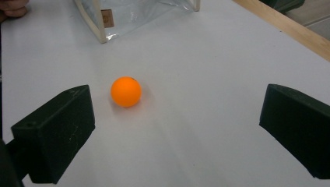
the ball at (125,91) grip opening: 3.8cm
